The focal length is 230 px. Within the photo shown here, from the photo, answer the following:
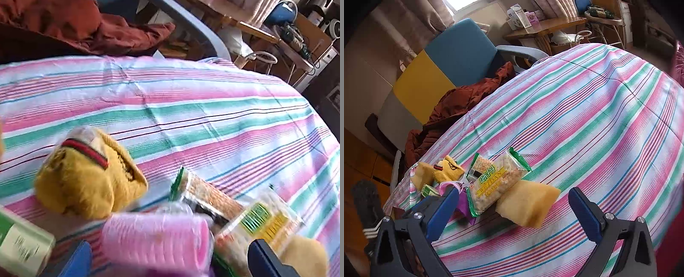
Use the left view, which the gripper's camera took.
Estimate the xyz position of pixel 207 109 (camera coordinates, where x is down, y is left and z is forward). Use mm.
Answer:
(-41, -51, 316)

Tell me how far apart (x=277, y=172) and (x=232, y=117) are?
103 millimetres

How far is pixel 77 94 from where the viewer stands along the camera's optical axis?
234 millimetres

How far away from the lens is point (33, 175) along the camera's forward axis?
15.7 cm

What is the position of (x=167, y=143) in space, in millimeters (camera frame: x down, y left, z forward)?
(5, 3, 242)

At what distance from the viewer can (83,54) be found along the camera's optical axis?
31.9 centimetres

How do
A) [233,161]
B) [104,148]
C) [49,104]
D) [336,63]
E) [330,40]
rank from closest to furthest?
[104,148] < [49,104] < [233,161] < [330,40] < [336,63]

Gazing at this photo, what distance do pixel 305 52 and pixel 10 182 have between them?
5.814 feet

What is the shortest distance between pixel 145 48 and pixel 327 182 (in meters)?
0.423

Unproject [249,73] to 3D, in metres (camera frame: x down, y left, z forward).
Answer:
(-0.152, -0.180, 0.497)

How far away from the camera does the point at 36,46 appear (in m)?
0.282

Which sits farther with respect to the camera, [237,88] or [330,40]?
[330,40]

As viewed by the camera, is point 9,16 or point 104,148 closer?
point 104,148

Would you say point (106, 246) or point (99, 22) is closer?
point (106, 246)

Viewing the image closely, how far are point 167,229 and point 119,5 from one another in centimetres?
83.0

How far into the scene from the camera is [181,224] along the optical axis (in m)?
0.122

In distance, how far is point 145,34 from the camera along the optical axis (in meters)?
0.443

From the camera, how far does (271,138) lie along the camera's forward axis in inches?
13.73

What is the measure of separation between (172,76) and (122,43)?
0.330 ft

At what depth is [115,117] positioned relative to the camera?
23.4cm

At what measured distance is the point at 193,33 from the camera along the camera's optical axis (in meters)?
0.607

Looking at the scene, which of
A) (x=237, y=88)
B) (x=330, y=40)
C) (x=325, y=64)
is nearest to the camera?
(x=237, y=88)

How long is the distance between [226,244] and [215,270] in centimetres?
2.0
